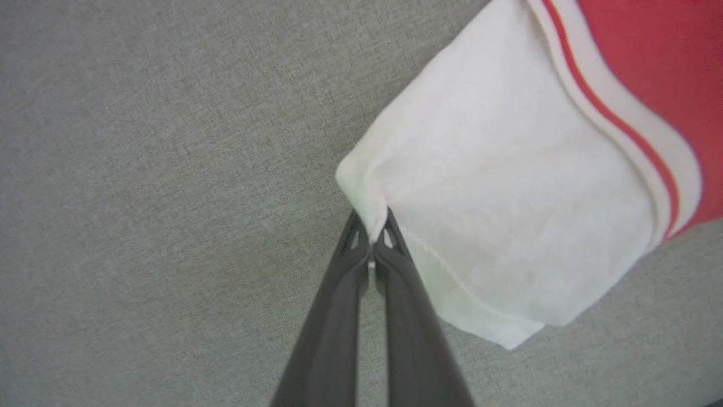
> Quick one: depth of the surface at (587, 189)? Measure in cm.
roughly 13.4cm
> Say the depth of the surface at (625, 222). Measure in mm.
roughly 135mm
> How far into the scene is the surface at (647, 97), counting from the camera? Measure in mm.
roughly 127mm
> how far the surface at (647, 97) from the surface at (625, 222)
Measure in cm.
roughly 6.2cm
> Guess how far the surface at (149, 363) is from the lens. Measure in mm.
roughly 160mm
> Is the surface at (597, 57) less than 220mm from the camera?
yes
